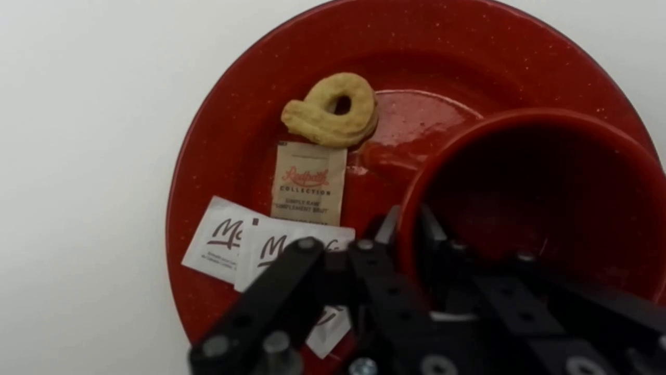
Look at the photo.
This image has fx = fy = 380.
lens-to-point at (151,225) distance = 0.241 m
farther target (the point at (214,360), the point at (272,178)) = The point at (272,178)
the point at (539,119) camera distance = 0.136 m
